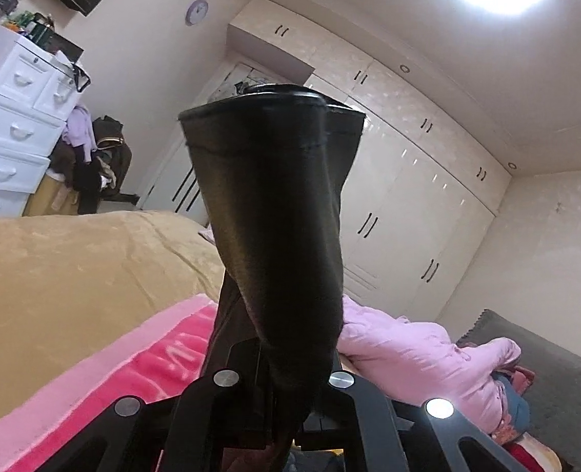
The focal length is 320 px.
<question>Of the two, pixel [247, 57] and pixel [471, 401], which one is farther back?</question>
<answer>Pixel [247, 57]</answer>
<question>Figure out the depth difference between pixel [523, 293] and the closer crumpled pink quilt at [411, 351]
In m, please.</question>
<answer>Approximately 1.06 m</answer>
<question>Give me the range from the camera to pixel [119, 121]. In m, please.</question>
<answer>Approximately 1.99 m</answer>
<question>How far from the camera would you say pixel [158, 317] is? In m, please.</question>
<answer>Approximately 0.56 m</answer>
